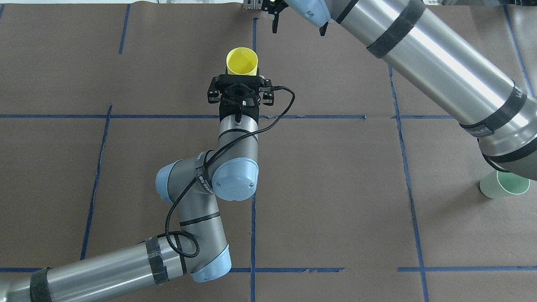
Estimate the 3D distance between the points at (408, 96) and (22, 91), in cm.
109.6
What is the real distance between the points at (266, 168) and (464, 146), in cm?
53.3
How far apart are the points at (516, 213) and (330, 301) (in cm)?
52.4
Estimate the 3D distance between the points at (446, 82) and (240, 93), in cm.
32.5
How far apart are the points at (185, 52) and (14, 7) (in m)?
0.578
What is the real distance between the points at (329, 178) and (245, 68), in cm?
35.3
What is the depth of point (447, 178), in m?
0.838
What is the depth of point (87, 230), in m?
0.787
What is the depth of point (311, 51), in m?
0.977
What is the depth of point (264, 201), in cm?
81.6
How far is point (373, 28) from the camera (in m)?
0.388
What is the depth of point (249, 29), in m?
1.004
